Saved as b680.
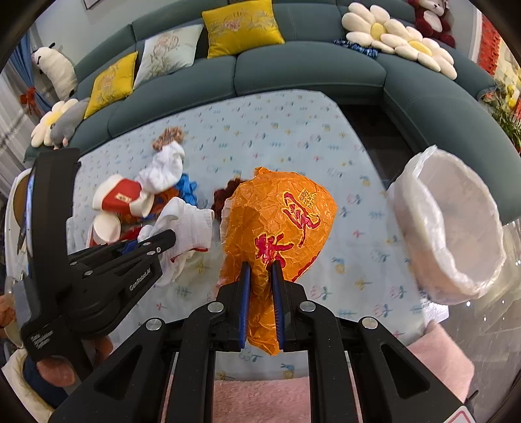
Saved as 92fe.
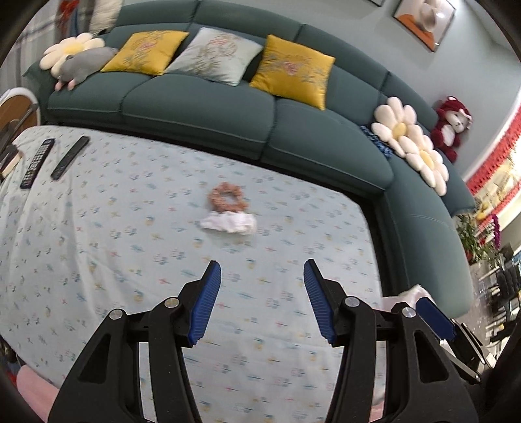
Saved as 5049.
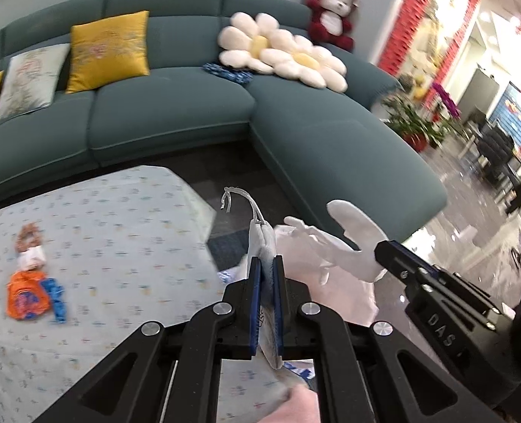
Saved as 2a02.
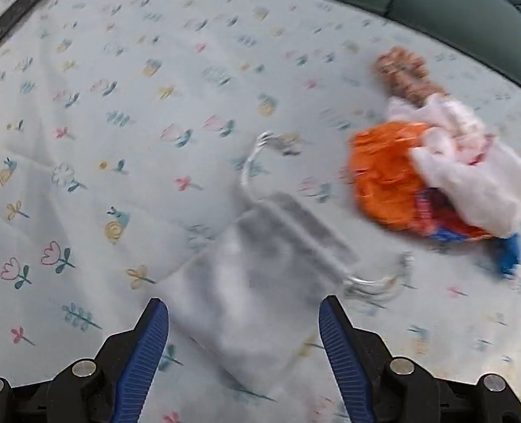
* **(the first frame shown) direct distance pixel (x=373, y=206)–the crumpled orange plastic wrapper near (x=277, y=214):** 18.5 cm
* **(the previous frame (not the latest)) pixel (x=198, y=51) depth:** 104.9 cm
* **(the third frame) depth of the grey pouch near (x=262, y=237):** 12.5 cm
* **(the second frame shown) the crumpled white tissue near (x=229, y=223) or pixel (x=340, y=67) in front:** The crumpled white tissue near (x=229, y=223)
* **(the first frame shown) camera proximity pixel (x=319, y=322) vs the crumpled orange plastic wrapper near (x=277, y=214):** Pixel (x=319, y=322)
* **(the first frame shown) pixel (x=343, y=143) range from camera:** 30.9 cm
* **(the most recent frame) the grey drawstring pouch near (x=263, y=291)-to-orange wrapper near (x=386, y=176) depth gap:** 3.5 cm
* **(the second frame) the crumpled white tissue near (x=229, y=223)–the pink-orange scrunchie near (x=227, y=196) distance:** 8.4 cm
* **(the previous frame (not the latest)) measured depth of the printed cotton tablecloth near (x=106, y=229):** 37.4 cm
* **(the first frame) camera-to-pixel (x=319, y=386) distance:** 3.9 cm
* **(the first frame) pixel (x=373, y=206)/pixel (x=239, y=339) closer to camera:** Pixel (x=239, y=339)
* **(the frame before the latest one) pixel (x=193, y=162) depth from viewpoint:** 115.7 cm
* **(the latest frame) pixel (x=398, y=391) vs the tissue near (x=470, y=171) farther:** The tissue near (x=470, y=171)
